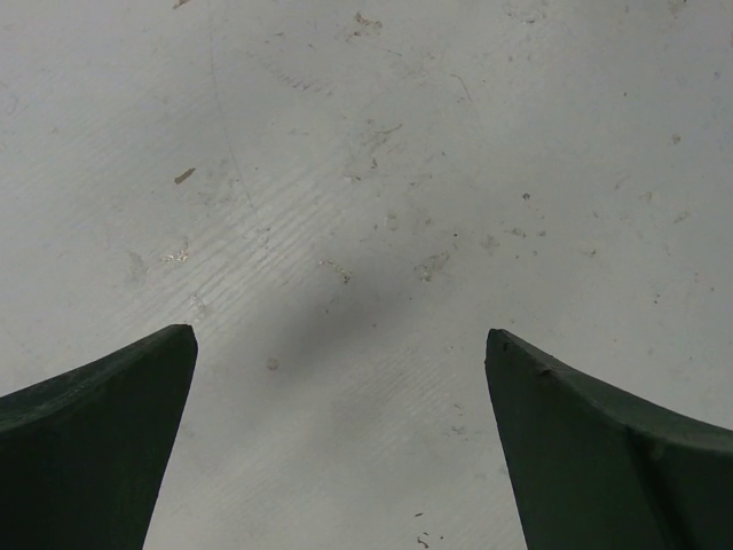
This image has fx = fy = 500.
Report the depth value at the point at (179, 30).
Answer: ~25.8 cm
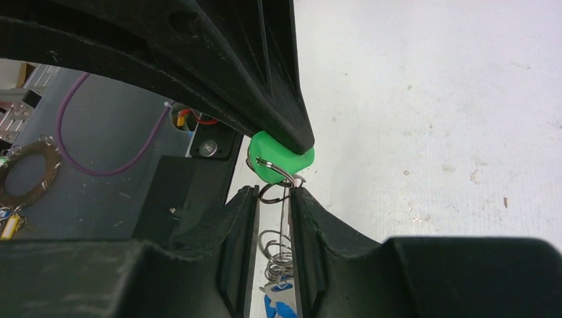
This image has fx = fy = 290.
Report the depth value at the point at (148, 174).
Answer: ~46.8 cm
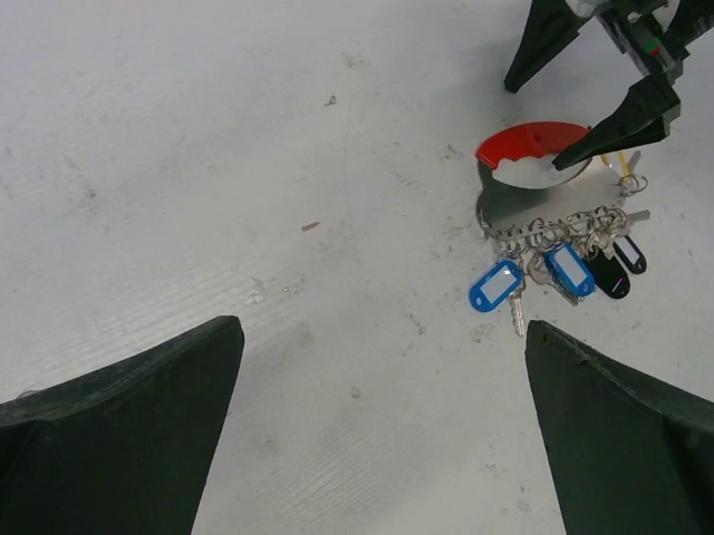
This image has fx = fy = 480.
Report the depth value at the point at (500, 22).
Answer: ~40.0 cm
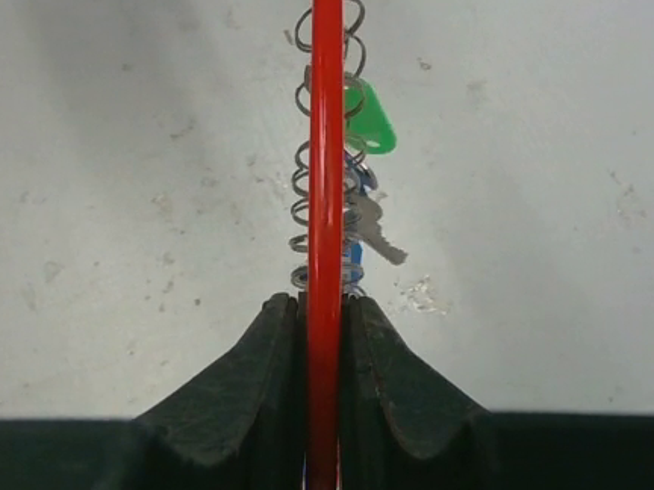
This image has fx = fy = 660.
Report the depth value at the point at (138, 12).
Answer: ~44.6 cm
